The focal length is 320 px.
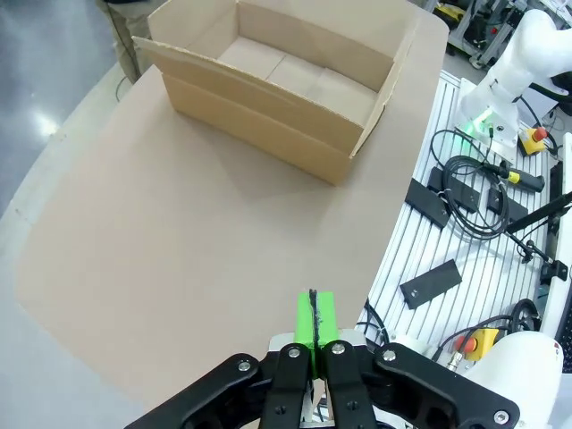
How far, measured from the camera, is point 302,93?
0.62 meters

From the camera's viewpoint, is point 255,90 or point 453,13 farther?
point 453,13

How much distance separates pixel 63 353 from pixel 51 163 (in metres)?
1.04

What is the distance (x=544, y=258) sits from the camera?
0.66 metres

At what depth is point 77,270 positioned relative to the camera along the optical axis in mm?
474

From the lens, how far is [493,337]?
0.56 metres

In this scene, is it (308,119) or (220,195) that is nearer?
(308,119)

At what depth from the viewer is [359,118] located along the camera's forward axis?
0.61 meters

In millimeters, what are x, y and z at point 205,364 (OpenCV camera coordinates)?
(-121, 224, 450)

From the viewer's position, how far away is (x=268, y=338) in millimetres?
473

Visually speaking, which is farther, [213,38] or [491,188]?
[491,188]

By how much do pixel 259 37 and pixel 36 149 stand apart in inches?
65.85

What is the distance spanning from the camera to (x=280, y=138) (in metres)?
0.51

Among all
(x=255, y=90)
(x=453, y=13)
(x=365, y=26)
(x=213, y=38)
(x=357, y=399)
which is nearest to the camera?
(x=357, y=399)

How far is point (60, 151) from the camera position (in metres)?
1.51

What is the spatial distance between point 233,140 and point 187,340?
353 mm

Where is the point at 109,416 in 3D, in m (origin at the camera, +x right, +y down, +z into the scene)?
(-0.788, 0.899, 1.109)

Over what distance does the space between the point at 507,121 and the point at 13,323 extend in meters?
2.23

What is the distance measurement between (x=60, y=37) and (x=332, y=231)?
105.82 inches

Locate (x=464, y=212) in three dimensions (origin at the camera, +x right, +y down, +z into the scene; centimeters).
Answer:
(45.8, -1.4, 73.5)

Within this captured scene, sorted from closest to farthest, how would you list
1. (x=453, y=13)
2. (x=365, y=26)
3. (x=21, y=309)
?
(x=365, y=26) → (x=21, y=309) → (x=453, y=13)

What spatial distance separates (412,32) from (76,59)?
2.26 m

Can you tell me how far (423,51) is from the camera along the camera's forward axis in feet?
2.33
